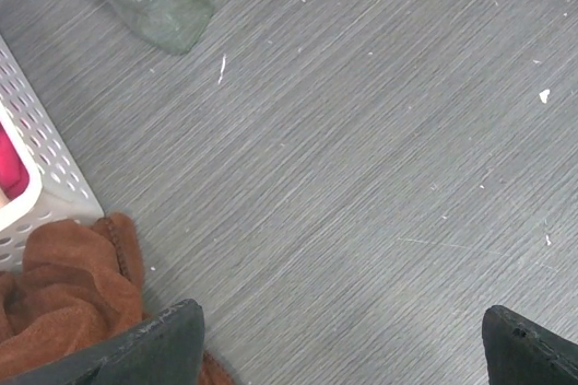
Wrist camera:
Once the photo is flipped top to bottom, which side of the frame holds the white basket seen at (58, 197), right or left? left
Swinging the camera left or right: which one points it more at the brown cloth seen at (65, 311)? left
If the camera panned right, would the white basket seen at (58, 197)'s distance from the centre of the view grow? yes
